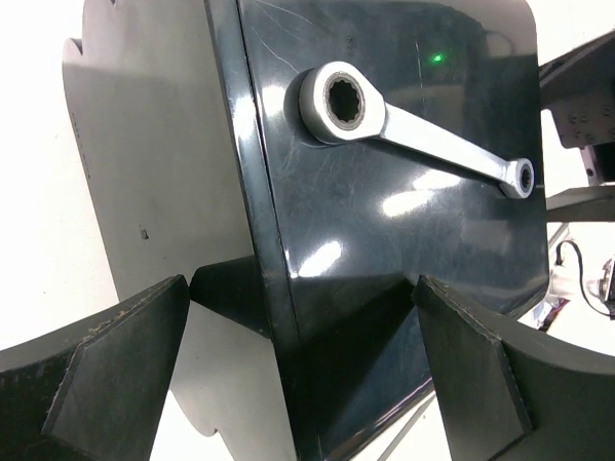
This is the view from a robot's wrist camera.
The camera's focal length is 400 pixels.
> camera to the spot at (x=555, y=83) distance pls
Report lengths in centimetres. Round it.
22 cm
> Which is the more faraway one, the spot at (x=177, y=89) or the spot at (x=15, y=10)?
the spot at (x=15, y=10)
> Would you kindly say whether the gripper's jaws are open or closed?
The gripper's jaws are open.
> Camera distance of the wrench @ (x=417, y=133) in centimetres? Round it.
13 cm
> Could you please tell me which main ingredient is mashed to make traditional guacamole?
Ripe avocado
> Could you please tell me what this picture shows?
A silver wrench rests on a glossy black surface, with two dark gripper fingers reaching in from the bottom of the view.
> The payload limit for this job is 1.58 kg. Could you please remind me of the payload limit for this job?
The payload limit for this job is 1.58 kg.
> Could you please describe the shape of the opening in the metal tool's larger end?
It is roughly round with a notched inner edge.
